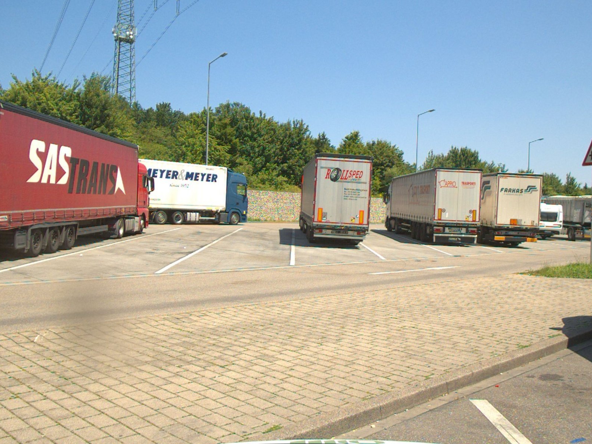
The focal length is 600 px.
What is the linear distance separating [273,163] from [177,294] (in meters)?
48.4

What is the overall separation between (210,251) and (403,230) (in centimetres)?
2309

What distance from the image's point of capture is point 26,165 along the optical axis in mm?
16596

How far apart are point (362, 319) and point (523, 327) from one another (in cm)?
218

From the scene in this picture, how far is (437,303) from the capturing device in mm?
9922

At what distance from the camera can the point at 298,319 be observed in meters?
8.01

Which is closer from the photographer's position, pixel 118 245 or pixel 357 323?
pixel 357 323

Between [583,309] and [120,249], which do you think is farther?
[120,249]

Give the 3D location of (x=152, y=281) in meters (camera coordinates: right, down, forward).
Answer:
(-3.24, 1.28, 13.60)

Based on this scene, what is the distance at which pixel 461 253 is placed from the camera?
26.8m

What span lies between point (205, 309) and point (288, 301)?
4.99 ft

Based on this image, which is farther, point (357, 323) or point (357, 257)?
point (357, 257)

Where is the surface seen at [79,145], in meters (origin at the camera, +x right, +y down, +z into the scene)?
(-7.42, -2.51, 20.57)

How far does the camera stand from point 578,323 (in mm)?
8436

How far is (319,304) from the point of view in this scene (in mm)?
9362

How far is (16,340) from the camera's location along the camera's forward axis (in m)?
6.35

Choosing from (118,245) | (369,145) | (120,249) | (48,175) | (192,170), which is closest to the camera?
(48,175)

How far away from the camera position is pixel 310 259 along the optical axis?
2080cm

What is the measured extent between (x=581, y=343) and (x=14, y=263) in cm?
1427

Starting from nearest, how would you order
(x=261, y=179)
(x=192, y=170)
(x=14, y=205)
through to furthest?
(x=14, y=205) < (x=192, y=170) < (x=261, y=179)

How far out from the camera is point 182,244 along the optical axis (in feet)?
81.6

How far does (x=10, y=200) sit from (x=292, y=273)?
25.1ft

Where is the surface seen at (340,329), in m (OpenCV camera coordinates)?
(0.56, 1.29, 7.52)
